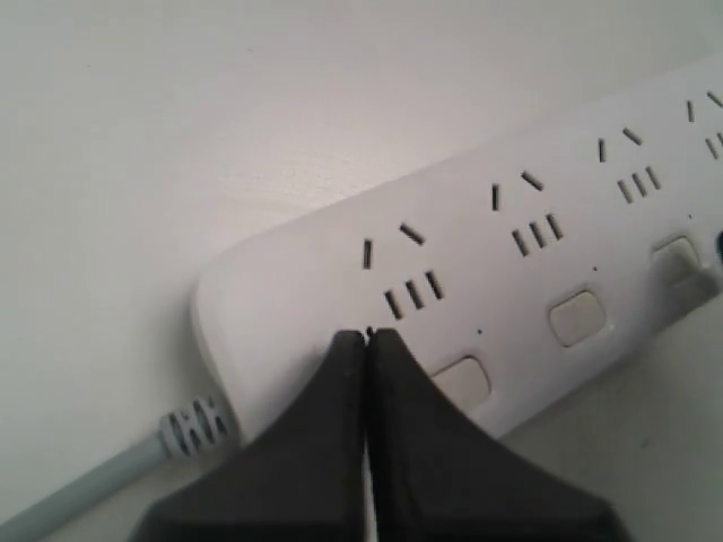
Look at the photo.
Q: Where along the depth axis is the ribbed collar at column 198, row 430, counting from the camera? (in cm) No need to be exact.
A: ~13 centimeters.
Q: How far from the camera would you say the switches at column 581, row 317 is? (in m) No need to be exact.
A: ~0.16 meters.
